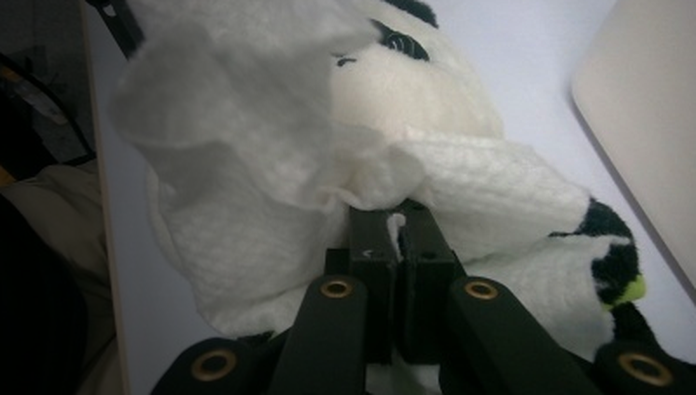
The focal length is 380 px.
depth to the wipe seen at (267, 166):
96 mm
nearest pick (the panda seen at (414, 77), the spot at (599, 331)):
the spot at (599, 331)
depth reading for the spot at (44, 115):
1116 mm
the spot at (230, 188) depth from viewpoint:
97 mm
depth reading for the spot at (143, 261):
226 mm
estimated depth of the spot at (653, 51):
191 mm
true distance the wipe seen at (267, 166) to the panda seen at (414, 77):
63 mm
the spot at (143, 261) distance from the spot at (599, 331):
228 mm
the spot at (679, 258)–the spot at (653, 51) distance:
112 mm
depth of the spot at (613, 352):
56 mm
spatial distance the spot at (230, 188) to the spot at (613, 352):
85 mm
